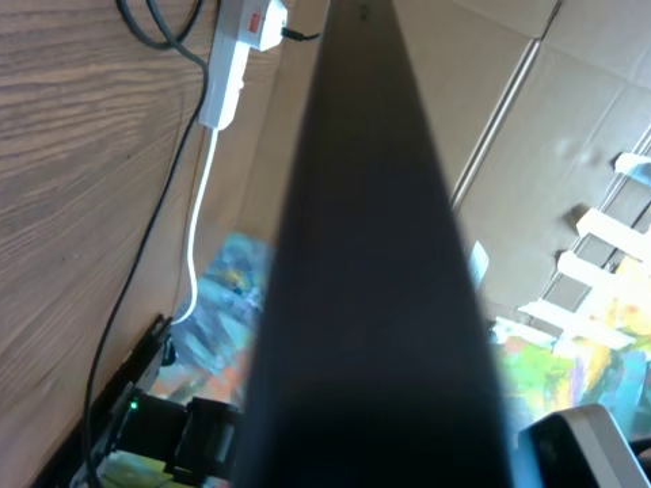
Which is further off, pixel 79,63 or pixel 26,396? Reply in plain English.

Pixel 26,396, it's more distant.

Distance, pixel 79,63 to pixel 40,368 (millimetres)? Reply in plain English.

Best guess: 227 millimeters.

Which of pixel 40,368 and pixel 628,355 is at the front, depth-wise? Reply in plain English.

Pretty sure it's pixel 40,368.

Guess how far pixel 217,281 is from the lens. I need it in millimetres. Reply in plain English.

1104 millimeters or so.

